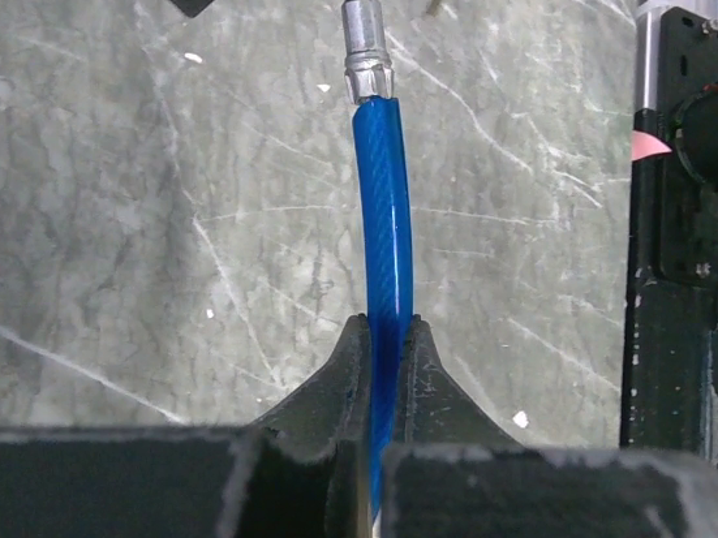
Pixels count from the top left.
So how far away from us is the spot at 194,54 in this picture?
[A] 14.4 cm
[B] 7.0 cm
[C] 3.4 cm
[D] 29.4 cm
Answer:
[D]
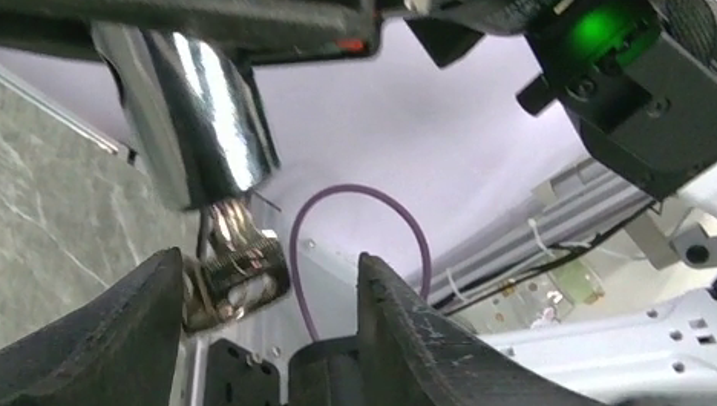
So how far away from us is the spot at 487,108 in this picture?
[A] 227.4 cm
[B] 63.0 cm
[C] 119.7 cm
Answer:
[B]
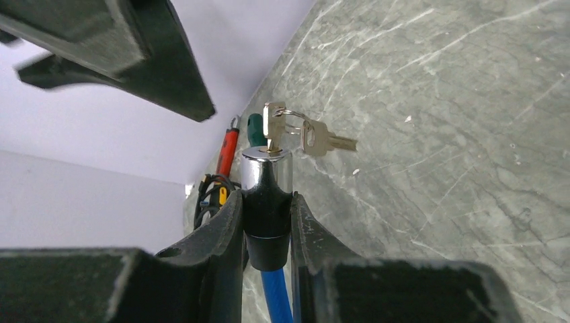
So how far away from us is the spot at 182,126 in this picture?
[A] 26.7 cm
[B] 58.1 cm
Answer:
[B]
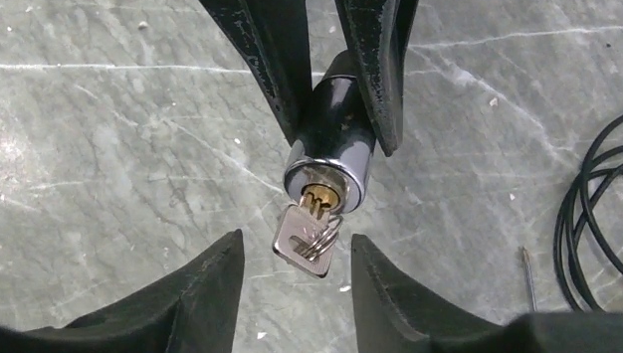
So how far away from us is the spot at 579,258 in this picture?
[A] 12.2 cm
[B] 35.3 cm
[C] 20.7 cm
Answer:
[B]
